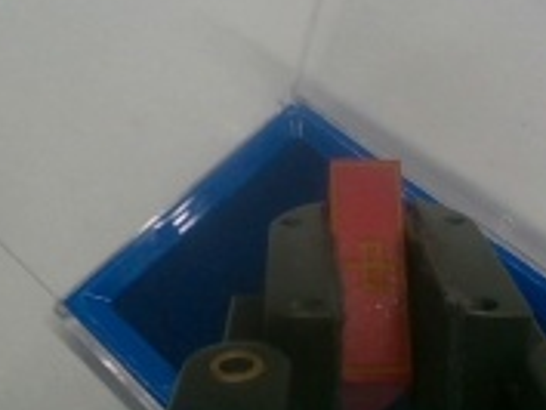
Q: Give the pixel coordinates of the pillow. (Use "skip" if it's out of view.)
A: skip
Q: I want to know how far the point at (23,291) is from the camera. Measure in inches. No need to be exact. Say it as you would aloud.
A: seven inches
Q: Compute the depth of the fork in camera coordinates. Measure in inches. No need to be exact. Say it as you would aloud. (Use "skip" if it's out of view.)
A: skip
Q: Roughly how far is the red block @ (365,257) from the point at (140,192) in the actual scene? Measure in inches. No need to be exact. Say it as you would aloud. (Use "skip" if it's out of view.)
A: four inches
